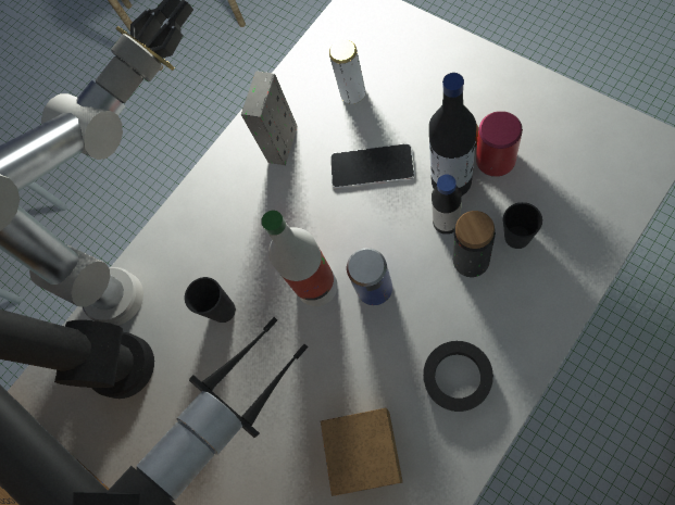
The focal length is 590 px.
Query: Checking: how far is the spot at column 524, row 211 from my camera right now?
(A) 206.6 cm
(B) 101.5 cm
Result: B
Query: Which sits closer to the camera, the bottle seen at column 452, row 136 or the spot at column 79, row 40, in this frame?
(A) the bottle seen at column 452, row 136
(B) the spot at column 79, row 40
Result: A
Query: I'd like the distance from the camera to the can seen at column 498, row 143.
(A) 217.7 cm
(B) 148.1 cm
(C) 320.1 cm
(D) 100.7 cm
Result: D
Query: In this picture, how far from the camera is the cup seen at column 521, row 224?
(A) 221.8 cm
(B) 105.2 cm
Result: B
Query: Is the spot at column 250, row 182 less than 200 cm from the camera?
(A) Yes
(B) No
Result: A
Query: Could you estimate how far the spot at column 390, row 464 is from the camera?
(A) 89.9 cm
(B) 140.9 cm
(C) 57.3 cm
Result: A
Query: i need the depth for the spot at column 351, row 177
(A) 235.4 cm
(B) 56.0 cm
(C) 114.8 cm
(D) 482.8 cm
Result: C
